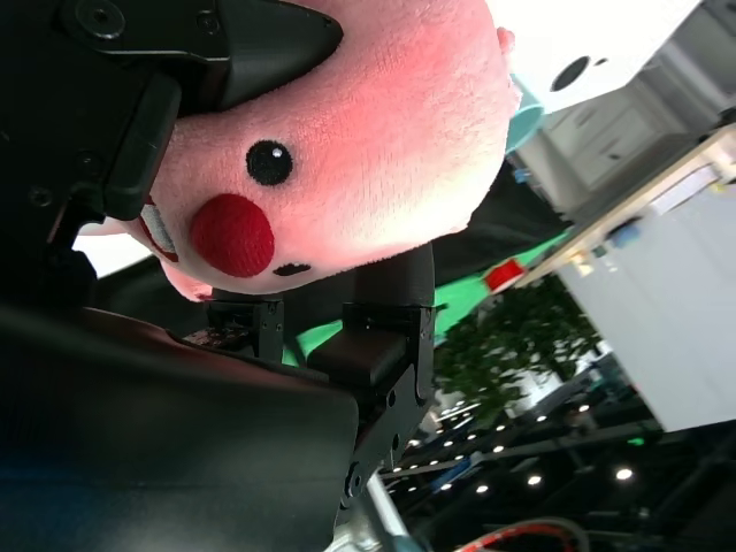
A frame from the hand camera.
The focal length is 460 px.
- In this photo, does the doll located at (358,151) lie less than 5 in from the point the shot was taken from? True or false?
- true
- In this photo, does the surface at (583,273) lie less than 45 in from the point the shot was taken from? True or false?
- false
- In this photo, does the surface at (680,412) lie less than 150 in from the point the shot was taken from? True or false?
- true
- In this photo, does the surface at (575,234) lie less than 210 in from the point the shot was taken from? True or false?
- true
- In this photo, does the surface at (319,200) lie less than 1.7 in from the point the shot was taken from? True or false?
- false
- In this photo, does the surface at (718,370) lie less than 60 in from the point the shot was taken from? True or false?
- false
